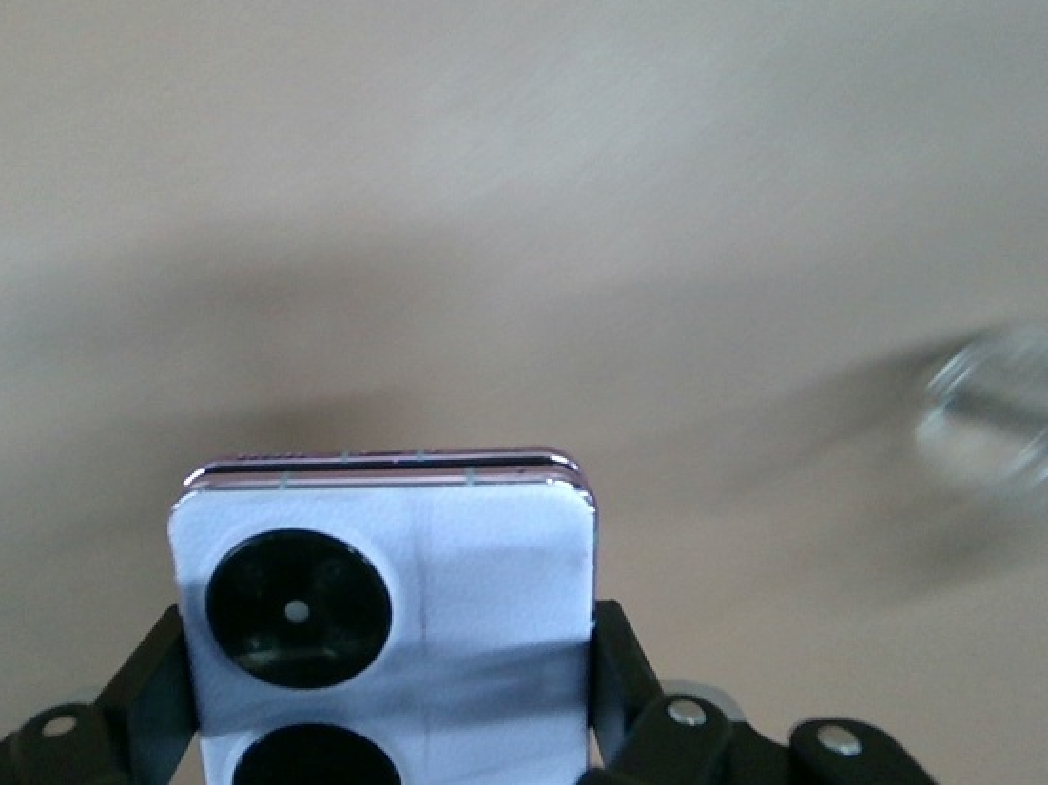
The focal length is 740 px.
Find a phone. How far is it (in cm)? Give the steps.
Position in the image: (387, 607)
Opposite edges: (185, 628), (590, 628)
Size in the image = 590 − 185 = 405 px
Real size ≈ 7.1 cm
Depth = focal length × real size ÷ size in the image = 740 × 7.1 ÷ 405 = 13.0 cm
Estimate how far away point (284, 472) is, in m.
0.13
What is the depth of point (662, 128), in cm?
25.5
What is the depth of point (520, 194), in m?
0.26
